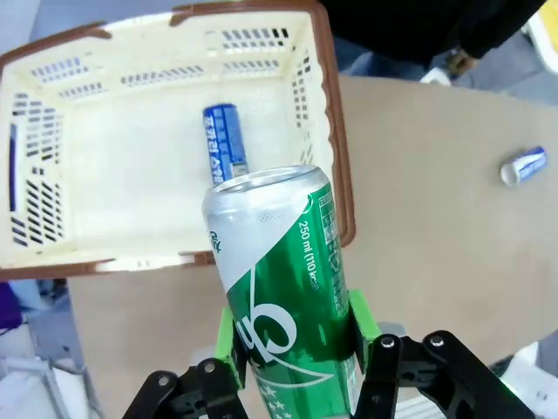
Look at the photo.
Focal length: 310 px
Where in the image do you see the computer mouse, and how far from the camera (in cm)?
computer mouse not found
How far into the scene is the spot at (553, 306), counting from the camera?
64 cm
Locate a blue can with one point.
(225, 144)
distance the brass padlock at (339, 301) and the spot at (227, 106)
brass padlock not found
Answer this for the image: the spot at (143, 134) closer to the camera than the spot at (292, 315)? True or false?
false
